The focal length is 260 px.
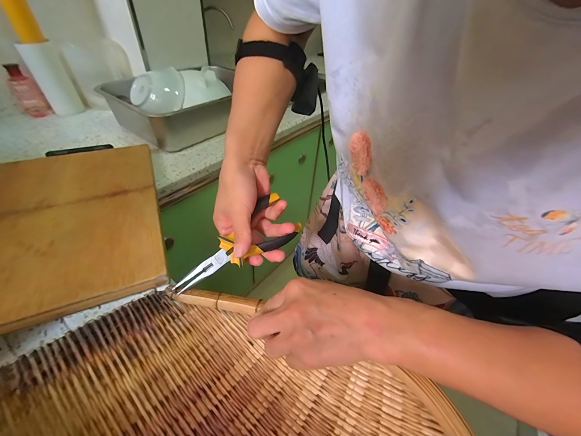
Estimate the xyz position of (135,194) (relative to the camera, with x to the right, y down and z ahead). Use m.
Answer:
(-0.278, -0.042, 0.460)

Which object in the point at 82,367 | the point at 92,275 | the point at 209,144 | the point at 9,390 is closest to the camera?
the point at 9,390

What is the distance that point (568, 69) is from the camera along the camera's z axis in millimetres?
110

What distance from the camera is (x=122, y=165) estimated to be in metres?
0.532

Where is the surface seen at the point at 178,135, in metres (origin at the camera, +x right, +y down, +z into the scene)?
(-0.253, -0.187, 0.585)

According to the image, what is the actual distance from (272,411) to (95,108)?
0.906m

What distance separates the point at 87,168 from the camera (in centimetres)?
50.7

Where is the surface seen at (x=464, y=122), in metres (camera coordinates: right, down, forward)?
(0.103, -0.057, 0.152)

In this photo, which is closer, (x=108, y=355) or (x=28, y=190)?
(x=108, y=355)

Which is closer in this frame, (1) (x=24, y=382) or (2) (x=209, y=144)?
(1) (x=24, y=382)

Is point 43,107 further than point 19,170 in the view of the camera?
Yes

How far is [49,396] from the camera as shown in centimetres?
21.7

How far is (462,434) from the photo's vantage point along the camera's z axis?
0.175 metres

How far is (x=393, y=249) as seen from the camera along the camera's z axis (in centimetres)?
30.3

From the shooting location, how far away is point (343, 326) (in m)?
0.206

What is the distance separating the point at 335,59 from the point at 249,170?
140 millimetres

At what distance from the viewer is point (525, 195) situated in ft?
0.505

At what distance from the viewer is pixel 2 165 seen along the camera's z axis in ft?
1.633

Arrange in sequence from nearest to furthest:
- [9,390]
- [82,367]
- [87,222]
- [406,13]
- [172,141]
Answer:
[406,13]
[9,390]
[82,367]
[87,222]
[172,141]

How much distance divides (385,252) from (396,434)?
170mm

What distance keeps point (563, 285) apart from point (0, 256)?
2.019 ft

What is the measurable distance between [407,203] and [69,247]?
443 millimetres

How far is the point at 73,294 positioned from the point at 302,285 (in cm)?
29.0
